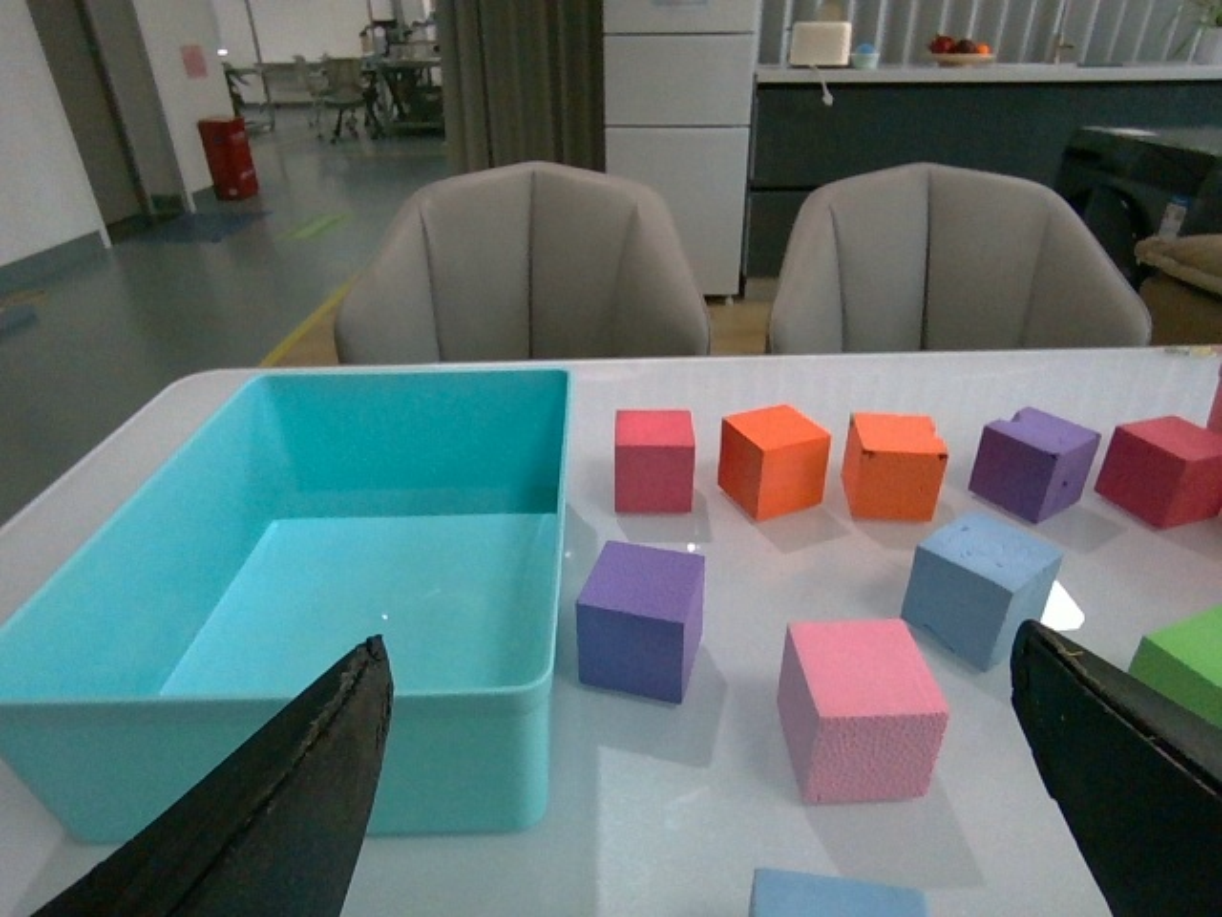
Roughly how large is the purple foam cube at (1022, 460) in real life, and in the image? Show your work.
True span: about 7.9 cm
Edges: (979, 445), (1083, 483)
Span in pixels = sqrt((1083 - 979)^2 + (483 - 445)^2) = 111 px
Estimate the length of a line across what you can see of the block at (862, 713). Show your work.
True span: about 8.2 cm
Edges: (860, 622), (865, 800)
Span in pixels = sqrt((865 - 860)^2 + (800 - 622)^2) = 178 px
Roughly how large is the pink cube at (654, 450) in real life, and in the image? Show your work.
True span: about 7.6 cm
Edges: (654, 411), (654, 512)
Span in pixels = 512 - 411 = 101 px
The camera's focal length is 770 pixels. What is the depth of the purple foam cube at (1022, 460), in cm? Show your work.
Distance = focal length * true span / span in pixels = 770 * 7.9 / 111 = 54.8 cm
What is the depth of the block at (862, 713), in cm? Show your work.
Distance = focal length * true span / span in pixels = 770 * 8.2 / 178 = 35.5 cm
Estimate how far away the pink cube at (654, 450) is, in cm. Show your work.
Distance = focal length * true span / span in pixels = 770 * 7.6 / 101 = 57.9 cm
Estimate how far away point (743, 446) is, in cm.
55.9
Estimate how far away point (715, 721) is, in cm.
40.8
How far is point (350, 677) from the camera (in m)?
0.089
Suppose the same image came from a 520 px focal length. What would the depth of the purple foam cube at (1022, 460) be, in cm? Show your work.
Distance = focal length * true span / span in pixels = 520 * 7.9 / 111 = 37.0 cm
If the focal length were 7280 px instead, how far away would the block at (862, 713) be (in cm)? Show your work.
Distance = focal length * true span / span in pixels = 7280 * 8.2 / 178 = 335.4 cm
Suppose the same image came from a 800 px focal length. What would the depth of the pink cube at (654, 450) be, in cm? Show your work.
Distance = focal length * true span / span in pixels = 800 * 7.6 / 101 = 60.2 cm
